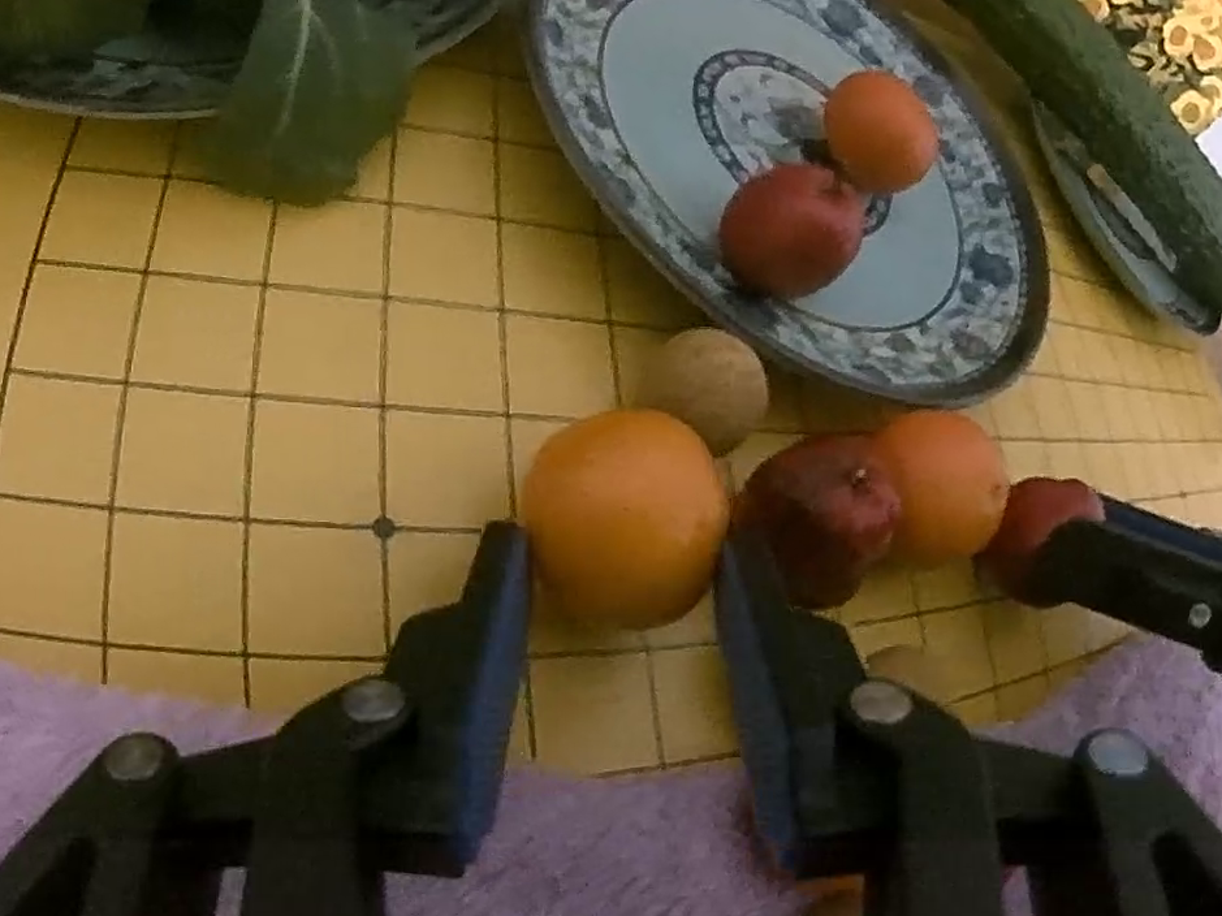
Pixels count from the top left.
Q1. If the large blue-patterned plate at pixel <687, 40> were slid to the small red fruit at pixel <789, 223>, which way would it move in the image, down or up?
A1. Down.

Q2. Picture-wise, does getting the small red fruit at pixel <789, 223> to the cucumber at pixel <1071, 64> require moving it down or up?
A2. Up.

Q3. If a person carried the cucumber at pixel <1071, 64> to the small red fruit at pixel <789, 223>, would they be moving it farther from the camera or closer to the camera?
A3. Closer.

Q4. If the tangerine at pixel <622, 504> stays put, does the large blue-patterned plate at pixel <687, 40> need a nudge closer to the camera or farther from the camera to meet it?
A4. Closer.

